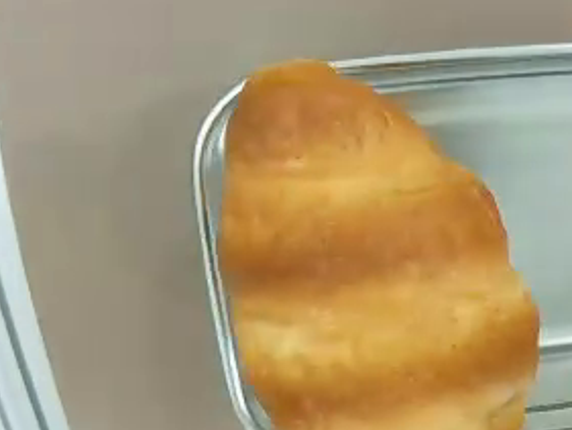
What is the depth value of the surface at column 222, row 9 (centimetres)?
25.3 centimeters.
Straight-line distance, the surface at column 424, row 186 to the surface at column 479, row 106 (centimetres)?
15.7 centimeters.
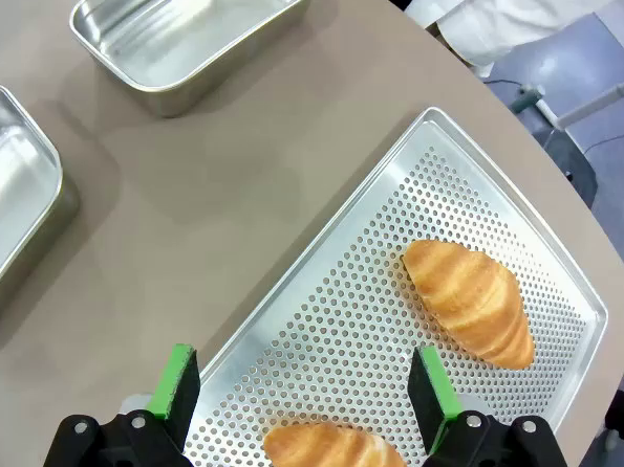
What is the depth value of the perforated metal tray seen at column 327, row 308 (centimetres)?
26.6 centimeters.
Straight-line distance, the surface at column 526, row 65 to the surface at column 220, row 160 (centimetres)?
194.4 centimeters.
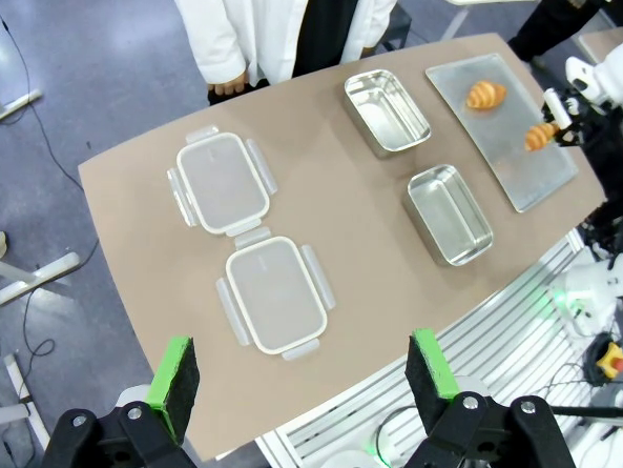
What is the depth value of the table seen at column 366, row 252 (centimetres)?
69.4 centimeters.
Straight-line distance, the surface at column 0, row 279 to the table seen at column 366, row 252 (centimetres)?
163.4 centimeters.
